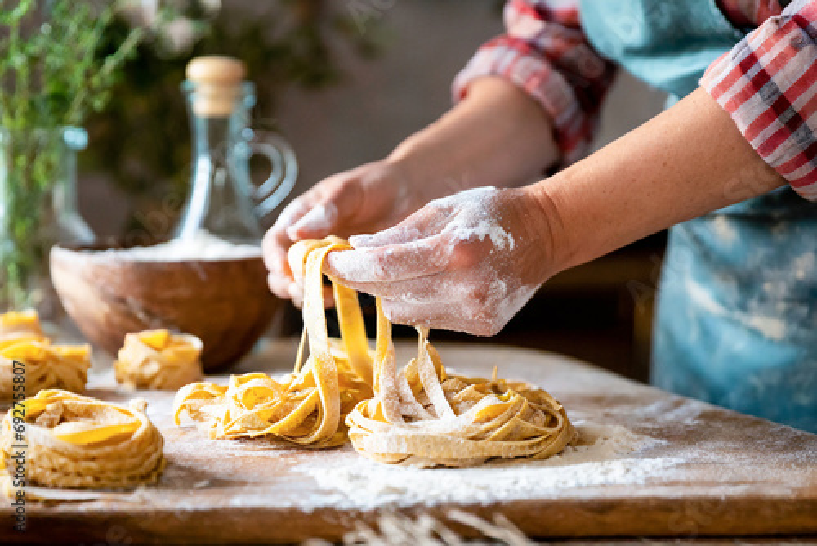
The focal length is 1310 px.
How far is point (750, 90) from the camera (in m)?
0.760
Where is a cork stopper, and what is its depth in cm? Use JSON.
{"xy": [216, 84], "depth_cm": 106.0}
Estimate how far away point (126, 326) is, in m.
0.975
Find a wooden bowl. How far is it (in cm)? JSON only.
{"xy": [165, 299], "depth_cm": 96.5}
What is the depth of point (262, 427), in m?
0.803
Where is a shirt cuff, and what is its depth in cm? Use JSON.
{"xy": [536, 87], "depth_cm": 103.2}
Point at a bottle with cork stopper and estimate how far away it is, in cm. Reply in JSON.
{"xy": [229, 156], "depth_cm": 108.9}
